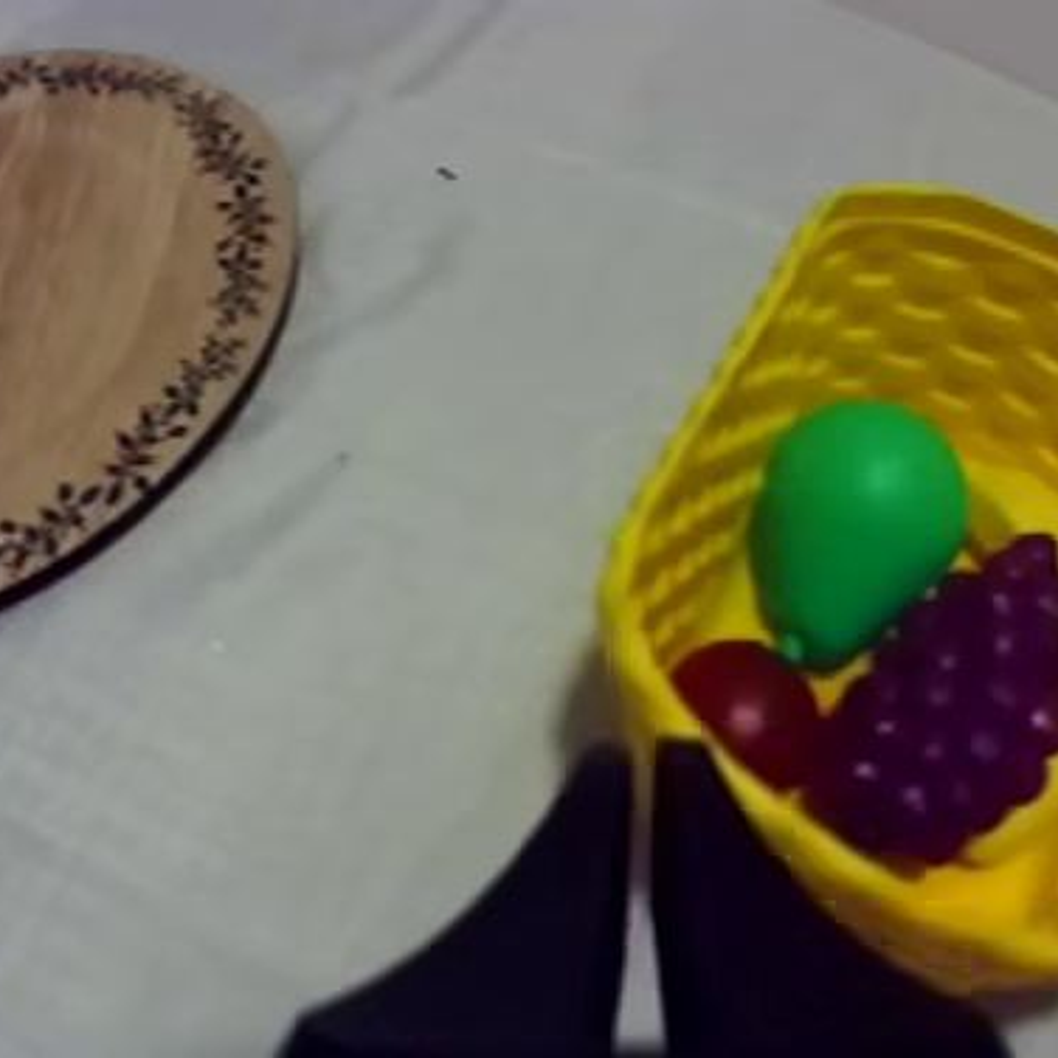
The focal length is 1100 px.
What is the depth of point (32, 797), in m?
0.262
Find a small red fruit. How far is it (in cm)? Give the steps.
Position in the image: (747, 704)
Edge pixels: (702, 650), (805, 753)
Apparent span = √((805 - 702)² + (753 - 650)²) = 146 px
Physical span ≈ 4.0 cm
Distance = focal length · physical span / apparent span = 1100 · 4.0 / 146 = 30.1 cm
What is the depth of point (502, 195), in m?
0.422
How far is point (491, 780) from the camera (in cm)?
29.6
